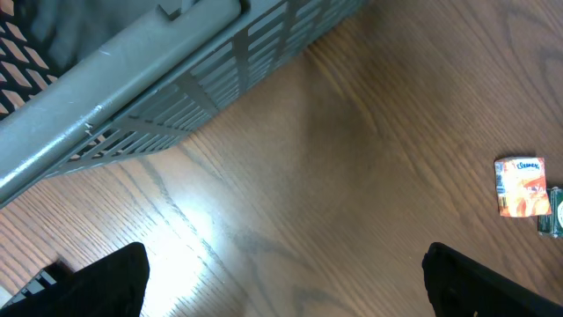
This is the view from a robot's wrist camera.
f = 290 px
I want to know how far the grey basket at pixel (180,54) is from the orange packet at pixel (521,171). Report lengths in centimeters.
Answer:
Roughly 42.0 cm in a straight line.
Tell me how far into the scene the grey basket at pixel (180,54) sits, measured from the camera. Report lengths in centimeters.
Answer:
Estimated at 11.3 cm.
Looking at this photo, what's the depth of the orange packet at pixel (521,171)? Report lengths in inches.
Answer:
That's 14.0 in.
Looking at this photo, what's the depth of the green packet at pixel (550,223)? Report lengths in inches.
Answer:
That's 14.6 in.
